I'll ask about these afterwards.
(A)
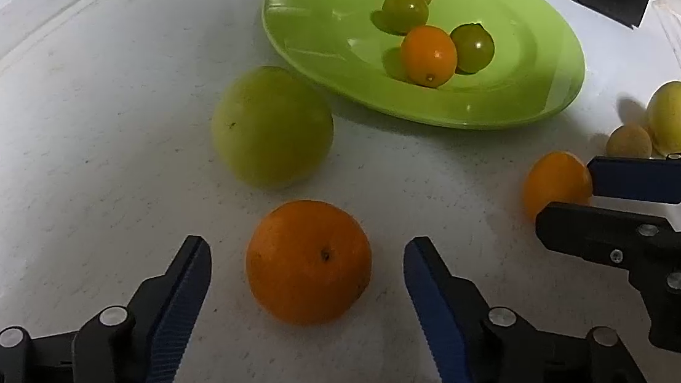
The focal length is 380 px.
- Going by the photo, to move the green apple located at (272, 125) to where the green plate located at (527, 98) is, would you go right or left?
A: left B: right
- B
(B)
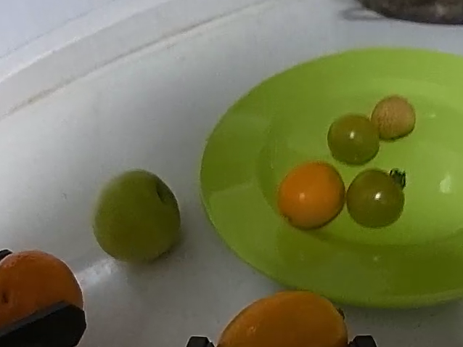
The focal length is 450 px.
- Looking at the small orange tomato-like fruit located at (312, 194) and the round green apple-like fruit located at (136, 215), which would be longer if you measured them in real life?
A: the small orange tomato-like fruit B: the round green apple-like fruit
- B
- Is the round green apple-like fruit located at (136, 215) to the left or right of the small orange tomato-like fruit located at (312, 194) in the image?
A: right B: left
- B
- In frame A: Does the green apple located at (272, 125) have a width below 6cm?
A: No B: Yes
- B
